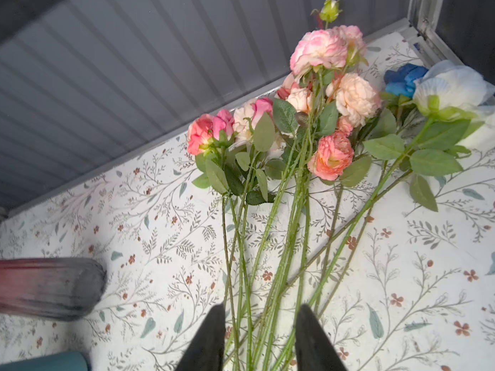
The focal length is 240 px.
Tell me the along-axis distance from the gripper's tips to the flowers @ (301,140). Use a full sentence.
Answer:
Only counting the approach direction, the flowers @ (301,140) is forward of the fingertip plane by 0.286 m.
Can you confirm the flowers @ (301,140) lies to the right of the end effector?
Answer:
yes
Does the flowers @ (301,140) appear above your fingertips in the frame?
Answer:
Yes.
